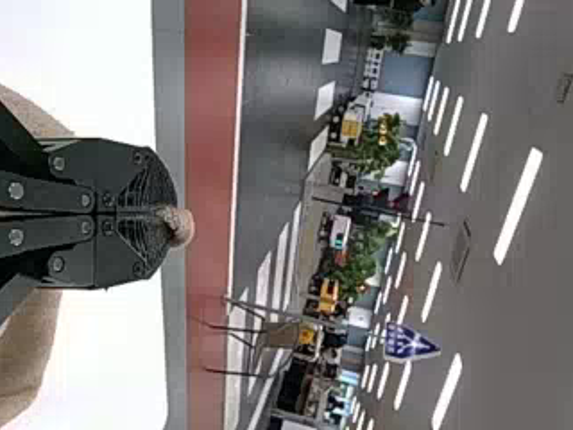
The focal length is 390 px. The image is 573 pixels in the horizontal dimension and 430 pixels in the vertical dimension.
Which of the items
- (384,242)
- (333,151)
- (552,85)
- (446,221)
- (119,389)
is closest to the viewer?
(119,389)

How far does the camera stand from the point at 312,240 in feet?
29.712

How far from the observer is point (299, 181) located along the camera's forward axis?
6526 millimetres

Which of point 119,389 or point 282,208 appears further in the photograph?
point 282,208

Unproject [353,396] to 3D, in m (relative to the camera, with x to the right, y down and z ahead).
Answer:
(1.901, 5.126, 10.825)

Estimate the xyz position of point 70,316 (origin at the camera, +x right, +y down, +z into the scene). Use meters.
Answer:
(-0.274, 0.129, 0.505)

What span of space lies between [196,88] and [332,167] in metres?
7.284

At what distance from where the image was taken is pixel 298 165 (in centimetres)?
604.4

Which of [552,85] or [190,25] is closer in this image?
[190,25]

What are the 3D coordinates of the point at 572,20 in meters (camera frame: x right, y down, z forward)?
(2.713, -1.849, 3.501)

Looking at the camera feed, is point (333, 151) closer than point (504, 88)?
No

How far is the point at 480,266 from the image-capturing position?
15.664 feet

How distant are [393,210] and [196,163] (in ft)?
15.699

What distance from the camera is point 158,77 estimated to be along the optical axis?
2020mm

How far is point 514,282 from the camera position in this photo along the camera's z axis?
145.30 inches

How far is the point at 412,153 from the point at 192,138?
438.00 inches

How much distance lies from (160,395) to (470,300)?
196.34 inches

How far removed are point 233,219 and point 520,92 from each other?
3.805m

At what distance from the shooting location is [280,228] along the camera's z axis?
18.497 feet

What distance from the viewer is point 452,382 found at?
488.6cm

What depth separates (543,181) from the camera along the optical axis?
348.0cm

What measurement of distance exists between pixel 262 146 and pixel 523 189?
8.880 feet

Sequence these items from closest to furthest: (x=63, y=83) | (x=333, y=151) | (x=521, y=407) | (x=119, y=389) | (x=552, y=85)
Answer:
1. (x=63, y=83)
2. (x=119, y=389)
3. (x=521, y=407)
4. (x=552, y=85)
5. (x=333, y=151)
